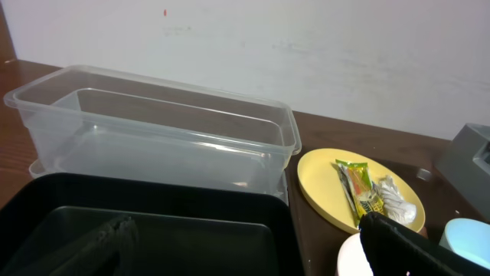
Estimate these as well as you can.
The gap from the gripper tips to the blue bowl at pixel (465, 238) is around 0.356 m.
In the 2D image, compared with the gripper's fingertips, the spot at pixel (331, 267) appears lower.
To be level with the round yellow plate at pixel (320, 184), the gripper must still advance 0.239 m.
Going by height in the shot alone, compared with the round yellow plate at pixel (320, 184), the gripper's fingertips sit lower.
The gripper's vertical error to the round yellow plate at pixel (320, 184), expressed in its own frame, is 0.157 m down.
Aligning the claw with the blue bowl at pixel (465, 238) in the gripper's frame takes 0.272 m to the right and 0.174 m down.
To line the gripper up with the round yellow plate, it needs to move 0.112 m to the right.
